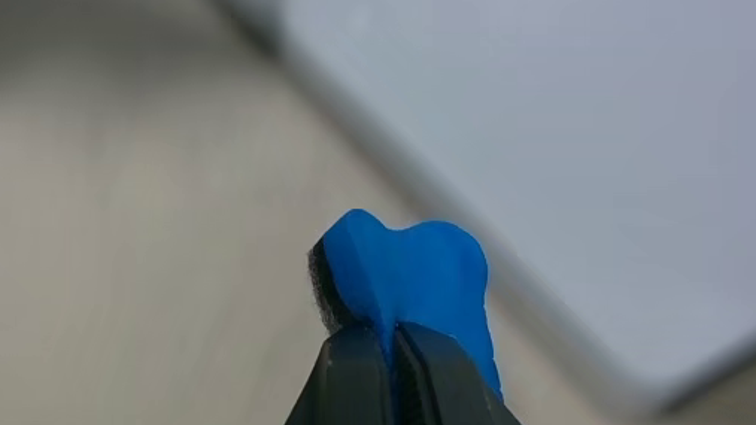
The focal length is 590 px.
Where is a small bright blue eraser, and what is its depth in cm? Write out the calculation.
Pixel: (409, 281)
Opposite edges: (309, 268), (487, 314)
Apparent span = √((487 − 309)² + (314 − 268)²) = 184 px
True span ≈ 3.7 cm
Depth = focal length × true span ÷ apparent span = 590 × 3.7 ÷ 184 = 11.9 cm
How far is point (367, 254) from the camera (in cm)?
10.9
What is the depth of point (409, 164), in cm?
19.4
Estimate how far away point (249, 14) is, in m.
0.22
